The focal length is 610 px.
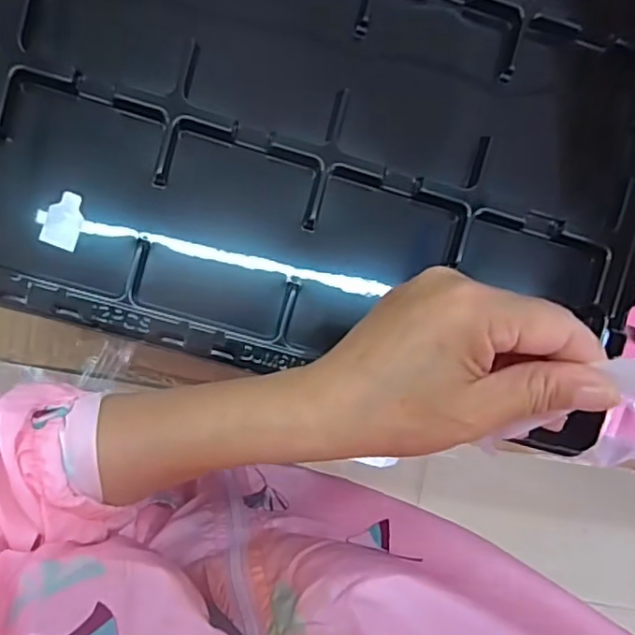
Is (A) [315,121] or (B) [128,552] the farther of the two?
(A) [315,121]

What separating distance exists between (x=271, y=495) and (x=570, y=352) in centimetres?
25.1

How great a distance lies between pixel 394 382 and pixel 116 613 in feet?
0.46

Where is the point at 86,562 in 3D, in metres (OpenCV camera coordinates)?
(-0.095, 0.101, 0.233)

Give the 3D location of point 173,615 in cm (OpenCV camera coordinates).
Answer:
(-5.9, 12.2, 23.3)

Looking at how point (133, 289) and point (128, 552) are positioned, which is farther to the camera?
point (133, 289)

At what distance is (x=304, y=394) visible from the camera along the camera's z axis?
0.770 feet

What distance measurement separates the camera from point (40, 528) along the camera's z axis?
0.24 m

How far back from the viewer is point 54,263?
31.2 cm

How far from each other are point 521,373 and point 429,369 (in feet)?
0.13

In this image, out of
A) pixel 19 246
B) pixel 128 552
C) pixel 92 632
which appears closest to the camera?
pixel 92 632

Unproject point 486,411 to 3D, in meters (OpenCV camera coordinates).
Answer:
(0.061, 0.035, 0.229)

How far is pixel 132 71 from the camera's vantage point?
1.089 ft

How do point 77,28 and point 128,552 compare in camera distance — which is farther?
point 77,28

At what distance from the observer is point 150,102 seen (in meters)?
0.32

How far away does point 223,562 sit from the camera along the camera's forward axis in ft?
1.02

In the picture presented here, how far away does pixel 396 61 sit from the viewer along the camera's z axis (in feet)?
1.20

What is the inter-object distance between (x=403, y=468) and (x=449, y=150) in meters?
0.99

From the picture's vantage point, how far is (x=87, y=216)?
1.053ft

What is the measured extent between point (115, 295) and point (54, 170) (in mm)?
71

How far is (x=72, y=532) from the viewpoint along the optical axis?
0.26m

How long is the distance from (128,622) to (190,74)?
0.27 metres

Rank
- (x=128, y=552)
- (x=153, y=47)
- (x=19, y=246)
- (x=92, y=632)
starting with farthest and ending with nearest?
1. (x=153, y=47)
2. (x=19, y=246)
3. (x=128, y=552)
4. (x=92, y=632)
